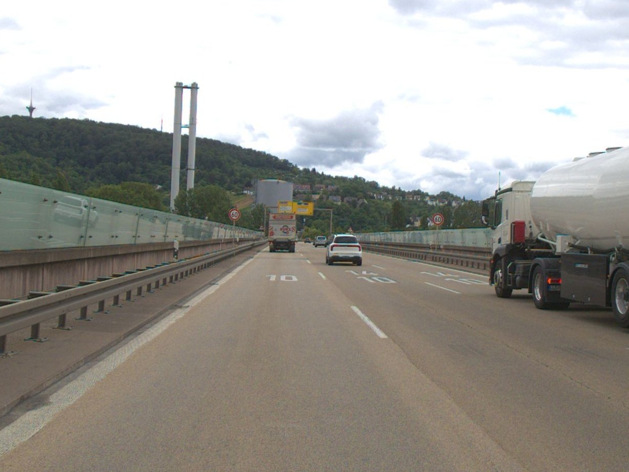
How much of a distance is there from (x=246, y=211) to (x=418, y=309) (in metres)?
37.1

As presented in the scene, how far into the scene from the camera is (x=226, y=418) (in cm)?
705

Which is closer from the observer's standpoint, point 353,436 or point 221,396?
point 353,436

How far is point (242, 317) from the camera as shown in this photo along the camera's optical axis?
1591 centimetres

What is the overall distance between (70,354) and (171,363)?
1.20 meters

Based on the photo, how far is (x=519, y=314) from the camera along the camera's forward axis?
58.3ft

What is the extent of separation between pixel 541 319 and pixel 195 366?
8809 millimetres

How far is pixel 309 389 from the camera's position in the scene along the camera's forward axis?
8.50 metres

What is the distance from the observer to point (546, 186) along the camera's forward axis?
2014 cm

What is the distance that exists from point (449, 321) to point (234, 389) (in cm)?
813

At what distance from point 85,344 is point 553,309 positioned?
37.3 ft

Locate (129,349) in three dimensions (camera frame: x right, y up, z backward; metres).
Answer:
(-2.49, -1.46, -11.15)

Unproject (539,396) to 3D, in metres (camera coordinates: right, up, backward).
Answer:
(2.25, -1.53, -8.35)

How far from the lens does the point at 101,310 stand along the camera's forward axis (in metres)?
15.1

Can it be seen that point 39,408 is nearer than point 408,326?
Yes

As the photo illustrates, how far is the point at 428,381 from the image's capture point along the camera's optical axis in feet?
29.7

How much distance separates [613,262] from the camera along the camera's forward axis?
49.4 ft

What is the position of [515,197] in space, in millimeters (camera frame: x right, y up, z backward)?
(5303, 981, -22013)

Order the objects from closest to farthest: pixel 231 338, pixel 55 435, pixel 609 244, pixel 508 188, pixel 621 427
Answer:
pixel 55 435, pixel 621 427, pixel 231 338, pixel 609 244, pixel 508 188

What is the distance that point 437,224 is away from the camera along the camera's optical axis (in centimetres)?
5486

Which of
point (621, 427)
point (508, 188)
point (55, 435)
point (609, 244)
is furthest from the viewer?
point (508, 188)

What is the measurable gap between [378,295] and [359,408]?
1552cm

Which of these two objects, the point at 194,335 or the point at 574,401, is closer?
the point at 574,401
